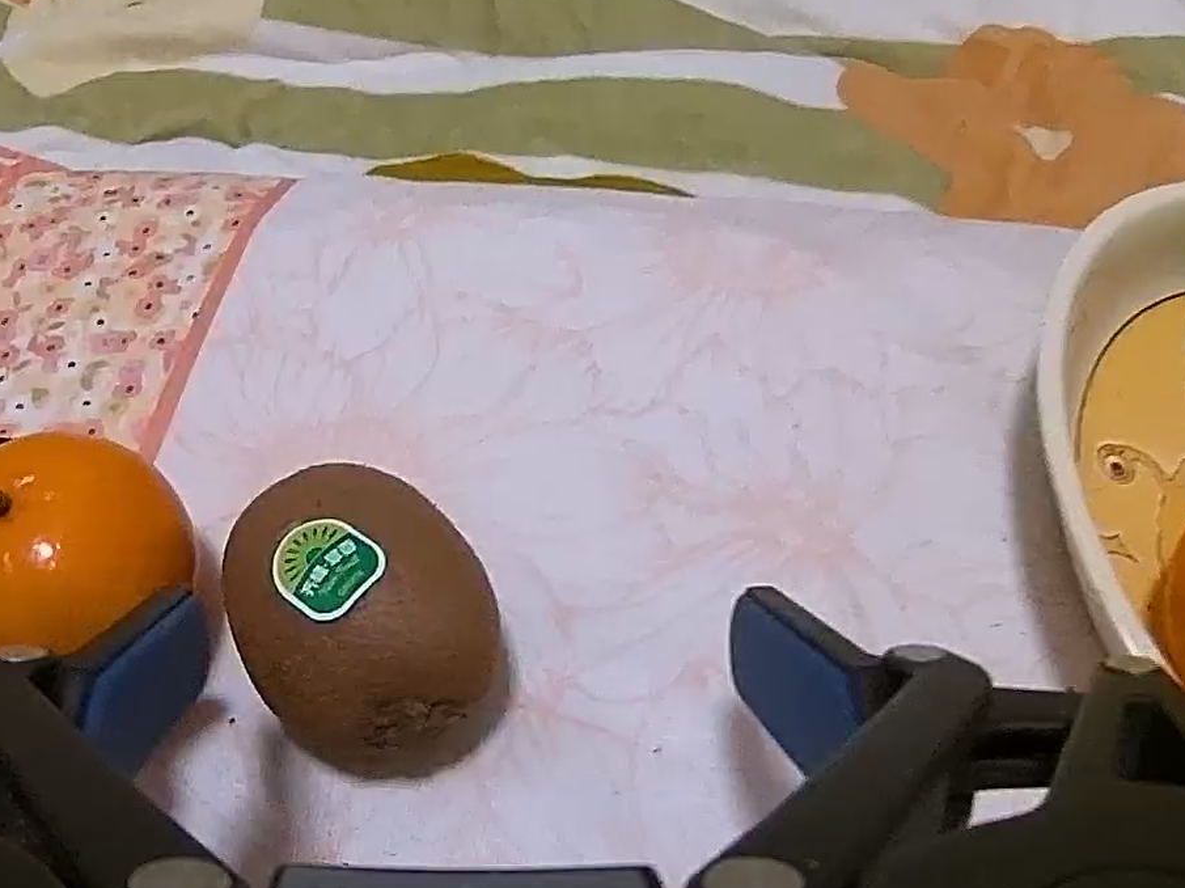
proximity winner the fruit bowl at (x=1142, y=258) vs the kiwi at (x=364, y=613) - the kiwi
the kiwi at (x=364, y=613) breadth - 4.8 centimetres
